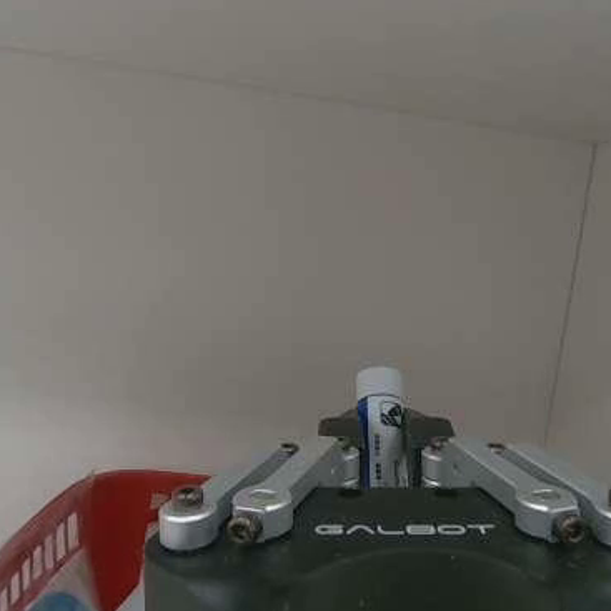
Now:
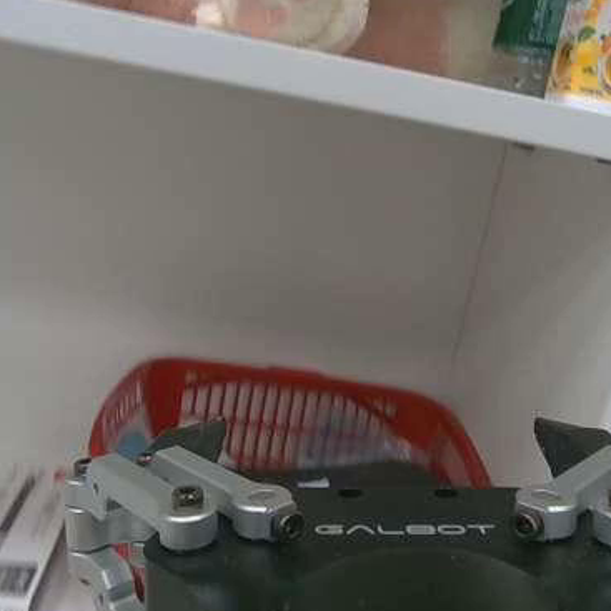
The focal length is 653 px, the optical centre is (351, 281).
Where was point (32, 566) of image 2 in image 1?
out of view
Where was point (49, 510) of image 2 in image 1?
out of view
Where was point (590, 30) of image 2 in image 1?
out of view
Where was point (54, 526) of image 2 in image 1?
out of view
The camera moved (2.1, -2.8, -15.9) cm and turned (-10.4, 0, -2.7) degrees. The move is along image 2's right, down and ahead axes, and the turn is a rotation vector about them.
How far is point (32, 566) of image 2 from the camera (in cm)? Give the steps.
Same point in image 1: out of view, so can't triangulate
Depth by eye ≈ 39.5 cm
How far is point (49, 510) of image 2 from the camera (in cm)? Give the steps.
Same point in image 1: out of view, so can't triangulate
Depth by eye ≈ 44.8 cm
